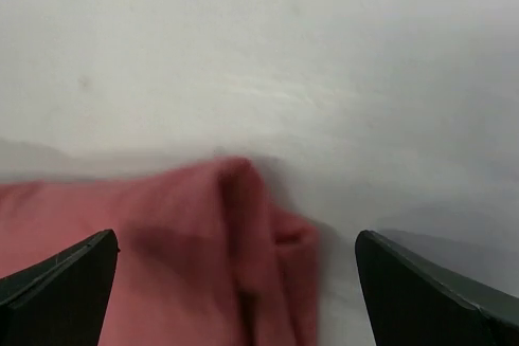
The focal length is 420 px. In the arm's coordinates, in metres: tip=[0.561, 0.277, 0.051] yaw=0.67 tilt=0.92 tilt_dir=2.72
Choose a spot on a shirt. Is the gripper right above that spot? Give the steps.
Shirt: at (178, 289)
Where the gripper would land: (235, 240)
Error right in the picture ~ -0.018 m
Error up in the picture ~ -0.019 m
Picture right, in the arm's axes = (cos(yaw), sin(yaw)) = (cos(0.67), sin(0.67)) = (0.784, 0.621)
Picture up, in the arm's axes = (-sin(yaw), cos(yaw)) = (-0.621, 0.784)
Move = error right * picture right + error up * picture up = -0.018 * (0.784, 0.621) + (-0.019) * (-0.621, 0.784) = (-0.002, -0.026) m
Goal = tip + move = (0.561, 0.277) + (-0.002, -0.026) = (0.559, 0.251) m
Distance to move = sqrt((-0.002)**2 + (-0.026)**2) = 0.026 m
Lined up (within 0.02 m)? 0.026 >= 0.02, so no
